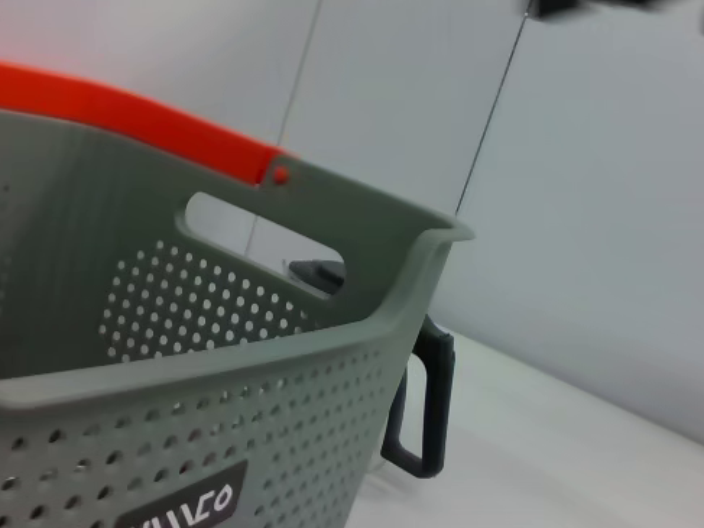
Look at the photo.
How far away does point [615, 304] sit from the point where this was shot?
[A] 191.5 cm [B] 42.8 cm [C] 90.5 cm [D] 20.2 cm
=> C
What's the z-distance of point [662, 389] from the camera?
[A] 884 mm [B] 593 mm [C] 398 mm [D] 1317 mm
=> A
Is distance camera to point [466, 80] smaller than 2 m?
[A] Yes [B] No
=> A
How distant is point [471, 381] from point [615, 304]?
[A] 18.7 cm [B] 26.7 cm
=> A
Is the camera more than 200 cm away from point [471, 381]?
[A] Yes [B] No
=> B
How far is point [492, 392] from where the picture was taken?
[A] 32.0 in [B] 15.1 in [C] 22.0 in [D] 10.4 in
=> A
